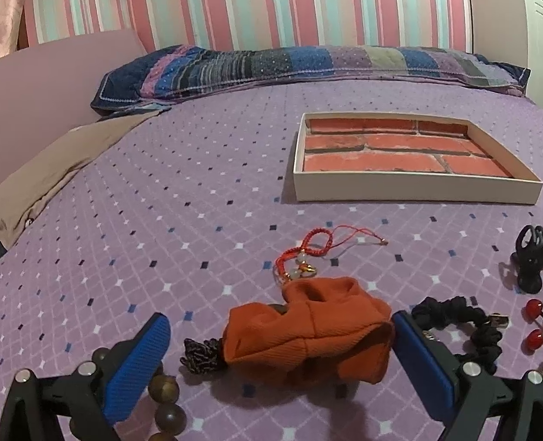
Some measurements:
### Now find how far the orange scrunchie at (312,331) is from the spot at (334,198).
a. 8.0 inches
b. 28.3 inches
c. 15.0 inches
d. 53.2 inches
a

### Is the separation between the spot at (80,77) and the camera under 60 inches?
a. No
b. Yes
b

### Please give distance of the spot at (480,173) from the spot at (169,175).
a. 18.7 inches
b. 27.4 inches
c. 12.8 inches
a

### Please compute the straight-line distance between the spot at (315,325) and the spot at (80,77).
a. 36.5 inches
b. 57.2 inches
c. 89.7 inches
b

